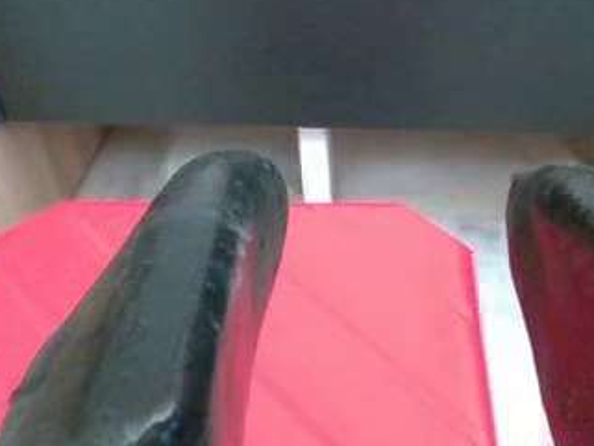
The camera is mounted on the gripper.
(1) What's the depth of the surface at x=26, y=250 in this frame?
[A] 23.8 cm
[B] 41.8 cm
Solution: B
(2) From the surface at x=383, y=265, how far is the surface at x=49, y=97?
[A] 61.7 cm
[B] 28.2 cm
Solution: A
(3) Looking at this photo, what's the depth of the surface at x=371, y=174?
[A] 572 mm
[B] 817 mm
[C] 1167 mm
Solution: C
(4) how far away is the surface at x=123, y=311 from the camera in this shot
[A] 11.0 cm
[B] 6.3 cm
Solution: B
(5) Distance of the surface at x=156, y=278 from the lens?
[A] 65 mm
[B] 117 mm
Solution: A
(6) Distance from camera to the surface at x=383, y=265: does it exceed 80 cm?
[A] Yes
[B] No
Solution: B
